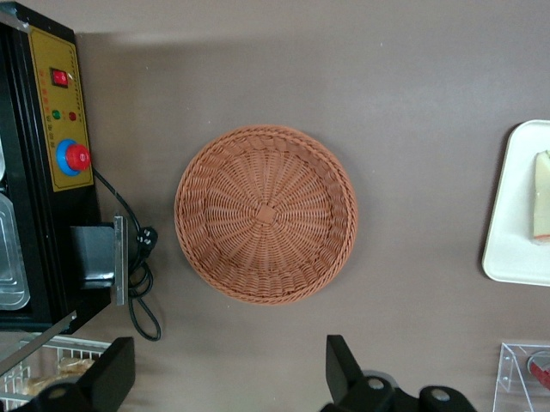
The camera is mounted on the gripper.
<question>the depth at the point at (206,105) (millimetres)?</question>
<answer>Approximately 555 mm.</answer>
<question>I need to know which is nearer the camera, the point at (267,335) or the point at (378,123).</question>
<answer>The point at (378,123) is nearer.</answer>
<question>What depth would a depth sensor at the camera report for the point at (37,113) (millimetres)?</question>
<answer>Roughly 455 mm from the viewpoint.</answer>
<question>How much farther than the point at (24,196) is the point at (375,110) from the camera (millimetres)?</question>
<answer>Estimated 81 mm.</answer>
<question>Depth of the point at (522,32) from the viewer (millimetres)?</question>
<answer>Somewhere near 494 mm.</answer>
